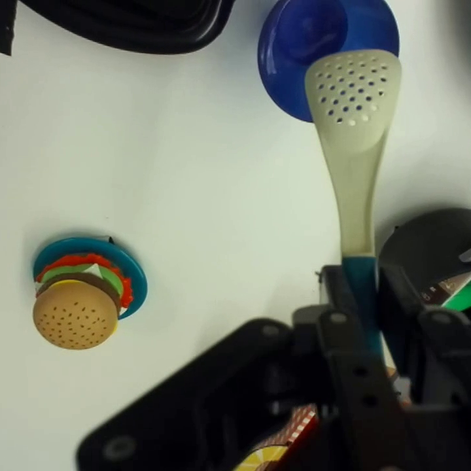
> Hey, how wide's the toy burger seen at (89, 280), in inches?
3.7 in.
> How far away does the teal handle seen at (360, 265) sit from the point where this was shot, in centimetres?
17.0 cm.
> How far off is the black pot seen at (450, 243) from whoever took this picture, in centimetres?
37.1 cm.
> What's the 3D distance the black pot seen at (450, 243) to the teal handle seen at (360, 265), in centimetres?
22.8 cm.
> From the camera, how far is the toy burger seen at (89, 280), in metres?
0.396 m.
